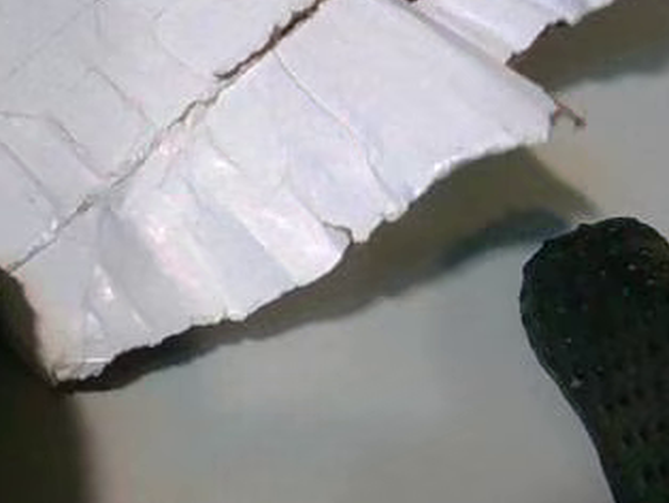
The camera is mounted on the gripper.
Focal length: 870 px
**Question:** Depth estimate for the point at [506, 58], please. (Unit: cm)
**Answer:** 10.3 cm

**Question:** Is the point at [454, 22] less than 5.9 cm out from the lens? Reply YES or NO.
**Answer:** NO

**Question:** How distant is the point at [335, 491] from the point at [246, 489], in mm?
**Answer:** 9 mm

